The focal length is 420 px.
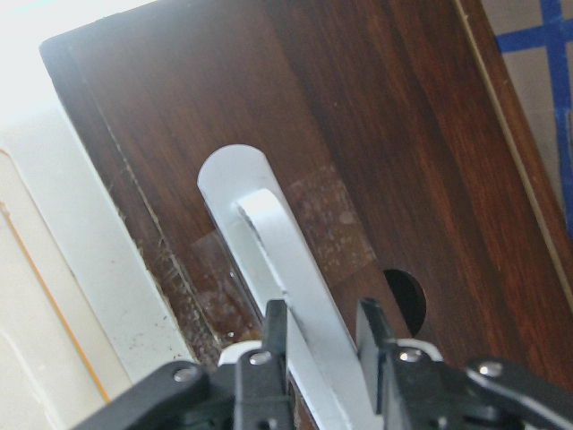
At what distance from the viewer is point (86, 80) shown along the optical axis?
6.68 inches

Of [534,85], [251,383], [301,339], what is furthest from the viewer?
[534,85]

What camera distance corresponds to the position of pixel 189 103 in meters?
0.180

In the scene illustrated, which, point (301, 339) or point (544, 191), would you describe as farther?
point (544, 191)

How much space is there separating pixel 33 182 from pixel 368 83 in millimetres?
154

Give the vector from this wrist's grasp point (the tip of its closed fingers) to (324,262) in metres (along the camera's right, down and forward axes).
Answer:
(0.003, -0.016, 0.037)

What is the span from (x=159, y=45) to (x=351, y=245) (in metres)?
0.123

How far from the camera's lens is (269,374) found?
0.099m

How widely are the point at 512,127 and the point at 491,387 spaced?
16.6cm

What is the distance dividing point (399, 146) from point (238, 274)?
0.100 metres

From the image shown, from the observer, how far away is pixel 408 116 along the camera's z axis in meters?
0.208

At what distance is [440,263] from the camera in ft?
0.699

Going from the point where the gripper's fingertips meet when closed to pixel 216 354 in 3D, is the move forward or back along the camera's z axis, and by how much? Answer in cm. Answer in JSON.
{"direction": "forward", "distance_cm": 2.4}

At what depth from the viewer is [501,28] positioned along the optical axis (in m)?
0.212

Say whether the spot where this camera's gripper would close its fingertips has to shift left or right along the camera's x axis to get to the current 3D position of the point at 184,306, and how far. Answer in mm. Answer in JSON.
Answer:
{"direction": "left", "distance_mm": 58}

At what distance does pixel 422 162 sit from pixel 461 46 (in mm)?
64

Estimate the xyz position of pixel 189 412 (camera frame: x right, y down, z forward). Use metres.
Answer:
(-0.025, 0.047, 0.099)

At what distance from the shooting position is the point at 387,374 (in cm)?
11.3

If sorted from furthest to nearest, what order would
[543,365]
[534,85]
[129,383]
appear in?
[543,365] → [534,85] → [129,383]

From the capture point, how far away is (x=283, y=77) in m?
0.191

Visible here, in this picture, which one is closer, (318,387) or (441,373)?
(441,373)

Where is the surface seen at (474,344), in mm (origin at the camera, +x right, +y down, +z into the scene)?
(95, 69, 219)

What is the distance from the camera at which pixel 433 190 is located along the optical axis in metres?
0.212

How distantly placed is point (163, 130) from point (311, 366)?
11.3cm

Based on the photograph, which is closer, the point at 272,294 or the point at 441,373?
the point at 441,373

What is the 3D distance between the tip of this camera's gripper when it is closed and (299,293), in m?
0.014

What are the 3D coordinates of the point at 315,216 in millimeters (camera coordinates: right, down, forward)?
(10, 1, 195)
